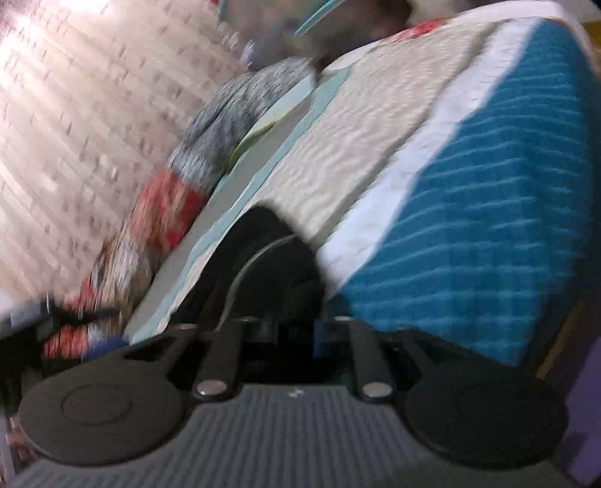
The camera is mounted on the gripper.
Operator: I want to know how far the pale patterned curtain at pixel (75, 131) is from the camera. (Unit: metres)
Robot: About 0.996 m
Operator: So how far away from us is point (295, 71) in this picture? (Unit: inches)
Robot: About 25.7 in
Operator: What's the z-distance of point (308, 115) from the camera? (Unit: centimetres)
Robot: About 44.9 cm
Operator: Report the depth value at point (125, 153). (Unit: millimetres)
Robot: About 1142 mm
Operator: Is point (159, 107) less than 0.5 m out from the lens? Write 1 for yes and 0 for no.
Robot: 0
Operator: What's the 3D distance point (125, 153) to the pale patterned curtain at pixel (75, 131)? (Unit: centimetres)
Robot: About 32.4 cm
